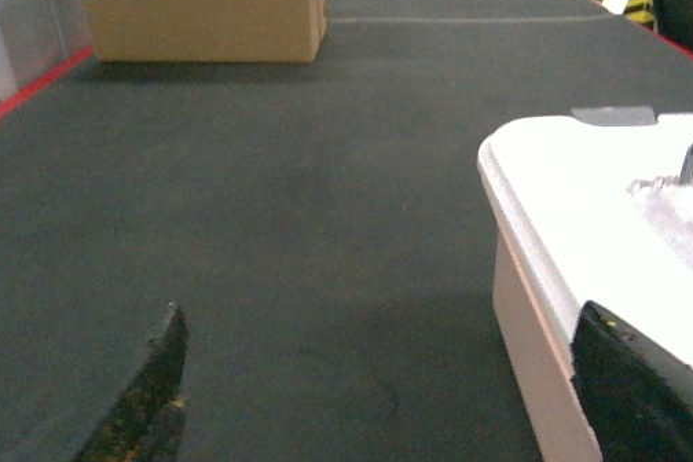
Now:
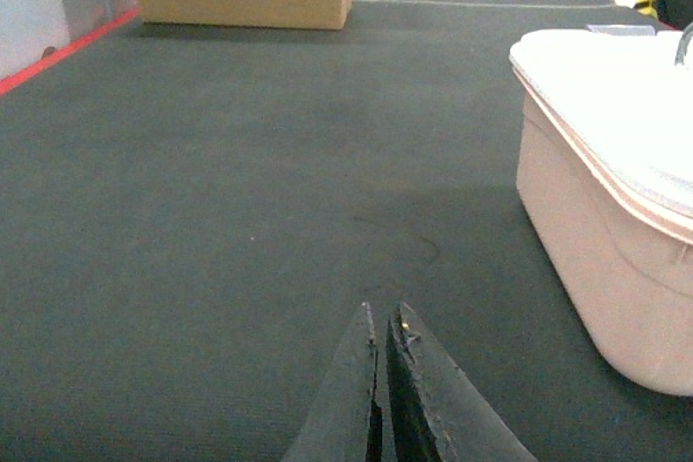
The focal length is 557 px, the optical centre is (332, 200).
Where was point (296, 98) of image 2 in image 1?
[252, 163]
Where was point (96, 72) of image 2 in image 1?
[36, 133]
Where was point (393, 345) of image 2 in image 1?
on the gripper
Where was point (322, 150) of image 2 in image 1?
[273, 241]
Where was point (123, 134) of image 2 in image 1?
[50, 224]
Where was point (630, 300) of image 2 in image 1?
out of view
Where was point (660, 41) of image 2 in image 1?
[660, 134]
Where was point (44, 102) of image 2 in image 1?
out of view
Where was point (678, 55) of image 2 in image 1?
[684, 174]
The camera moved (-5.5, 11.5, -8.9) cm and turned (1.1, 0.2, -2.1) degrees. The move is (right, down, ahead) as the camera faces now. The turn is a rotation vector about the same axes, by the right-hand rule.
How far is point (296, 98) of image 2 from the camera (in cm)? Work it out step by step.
Match in image 1: (252, 163)
Lens distortion: small
Without the rotation = (252, 163) rotated by (-1.1, -0.2, 2.1) degrees = (251, 171)
Disparity in y = 171 - 98 = 73 px
Pixels from centre = 171 - 200 = -29 px
Depth = (focal length × move down - pixels from centre × move ahead) / disparity = (557 × 11.5 - (-29) × (-8.9)) / 73 = (6405.5 - 258.1) / 73 = 6147.4 / 73 = 84.2 cm
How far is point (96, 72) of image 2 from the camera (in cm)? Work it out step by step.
Match in image 1: (36, 133)
Lens distortion: small
Without the rotation = (36, 133) rotated by (-1.1, -0.2, 2.1) degrees = (37, 133)
Disparity in y = 133 - 72 = 61 px
Pixels from centre = 133 - 200 = -67 px
Depth = (focal length × move down - pixels from centre × move ahead) / disparity = (557 × 11.5 - (-67) × (-8.9)) / 61 = (6405.5 - 596.3) / 61 = 5809.2 / 61 = 95.2 cm
